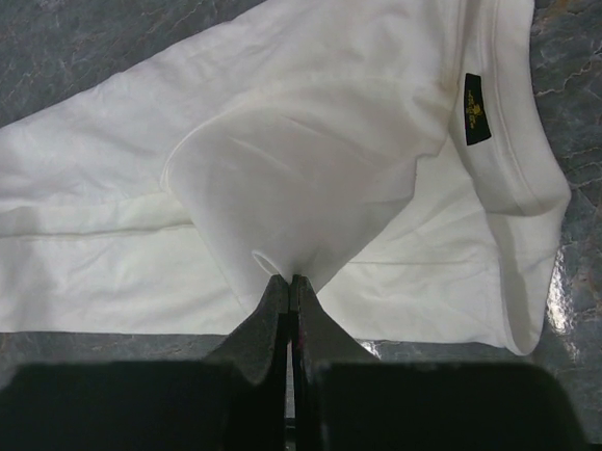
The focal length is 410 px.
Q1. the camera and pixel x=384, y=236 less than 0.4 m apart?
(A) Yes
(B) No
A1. (A)

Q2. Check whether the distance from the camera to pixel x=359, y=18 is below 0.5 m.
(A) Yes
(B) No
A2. (A)

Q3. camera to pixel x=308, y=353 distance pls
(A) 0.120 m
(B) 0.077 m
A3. (B)

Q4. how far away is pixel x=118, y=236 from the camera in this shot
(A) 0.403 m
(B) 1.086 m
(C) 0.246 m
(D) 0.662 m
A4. (A)

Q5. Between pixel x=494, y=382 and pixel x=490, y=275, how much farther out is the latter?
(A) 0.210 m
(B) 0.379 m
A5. (A)

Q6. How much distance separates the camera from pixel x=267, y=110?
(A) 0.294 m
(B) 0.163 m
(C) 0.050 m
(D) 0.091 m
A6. (A)

